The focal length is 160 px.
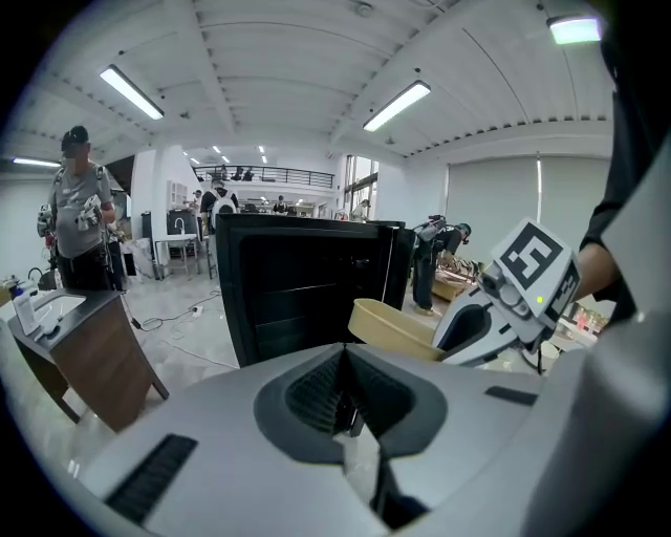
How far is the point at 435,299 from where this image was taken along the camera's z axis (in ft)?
6.97

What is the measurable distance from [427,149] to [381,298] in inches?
155.64

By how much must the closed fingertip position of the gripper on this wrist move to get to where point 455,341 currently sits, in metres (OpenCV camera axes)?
(0.149, 0.044, 0.061)

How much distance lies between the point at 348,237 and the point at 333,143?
3.47m

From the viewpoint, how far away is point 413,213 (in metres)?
3.39

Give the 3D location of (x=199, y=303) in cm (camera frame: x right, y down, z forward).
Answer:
(-179.5, 46.7, 165.2)

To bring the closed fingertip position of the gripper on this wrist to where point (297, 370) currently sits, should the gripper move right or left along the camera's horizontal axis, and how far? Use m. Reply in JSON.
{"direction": "left", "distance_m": 0.027}

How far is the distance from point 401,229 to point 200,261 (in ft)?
12.62

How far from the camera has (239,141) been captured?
2.37m

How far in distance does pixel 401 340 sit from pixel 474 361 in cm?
9.1

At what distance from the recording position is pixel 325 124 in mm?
2329

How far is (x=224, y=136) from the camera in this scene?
7.179 feet

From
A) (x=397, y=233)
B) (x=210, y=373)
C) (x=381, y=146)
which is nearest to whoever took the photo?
(x=397, y=233)

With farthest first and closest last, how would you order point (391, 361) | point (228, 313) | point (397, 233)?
point (397, 233)
point (228, 313)
point (391, 361)

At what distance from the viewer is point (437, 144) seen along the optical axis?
2.39 meters

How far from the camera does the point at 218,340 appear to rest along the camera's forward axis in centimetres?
118.5

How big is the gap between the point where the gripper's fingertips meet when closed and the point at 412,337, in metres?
0.12

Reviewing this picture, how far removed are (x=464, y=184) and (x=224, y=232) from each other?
3623 millimetres

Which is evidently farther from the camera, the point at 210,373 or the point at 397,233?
the point at 210,373

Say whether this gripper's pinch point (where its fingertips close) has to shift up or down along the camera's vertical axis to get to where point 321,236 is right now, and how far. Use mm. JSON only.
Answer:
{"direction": "up", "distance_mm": 112}

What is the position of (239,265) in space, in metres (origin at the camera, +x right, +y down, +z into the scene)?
(-0.155, -0.003, 0.226)

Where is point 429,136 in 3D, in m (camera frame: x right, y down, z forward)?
(1.739, -2.492, 2.238)

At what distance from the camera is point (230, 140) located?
7.576 feet

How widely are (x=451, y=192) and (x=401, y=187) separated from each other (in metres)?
1.35

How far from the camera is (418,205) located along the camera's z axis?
3230mm

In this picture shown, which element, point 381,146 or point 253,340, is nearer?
point 253,340

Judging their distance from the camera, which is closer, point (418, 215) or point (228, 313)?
point (228, 313)
